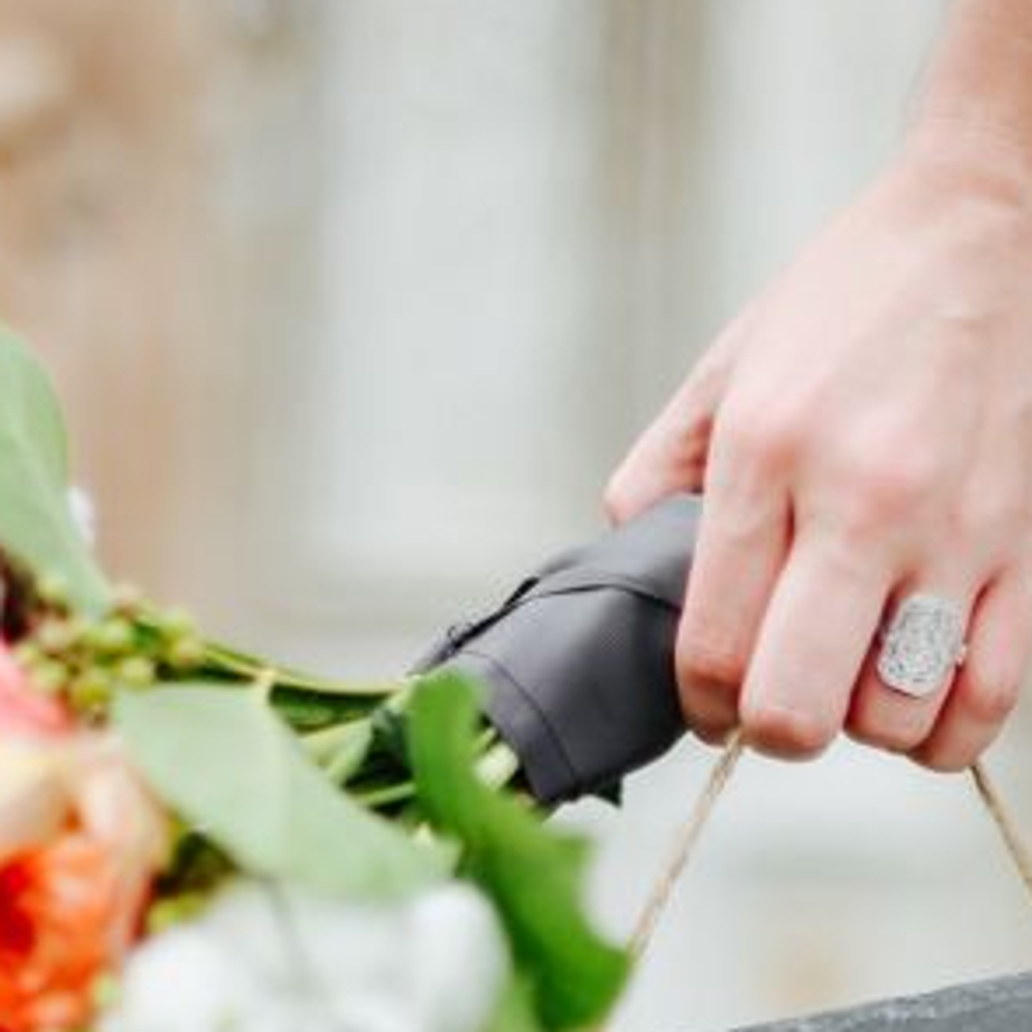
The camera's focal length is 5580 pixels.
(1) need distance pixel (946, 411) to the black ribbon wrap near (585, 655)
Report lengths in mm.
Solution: 83
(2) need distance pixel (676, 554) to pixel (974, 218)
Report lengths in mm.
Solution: 89
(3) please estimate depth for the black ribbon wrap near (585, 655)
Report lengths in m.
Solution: 1.06
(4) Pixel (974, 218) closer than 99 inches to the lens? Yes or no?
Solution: Yes
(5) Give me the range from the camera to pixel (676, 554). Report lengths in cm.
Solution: 108
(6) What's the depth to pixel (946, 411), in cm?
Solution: 104
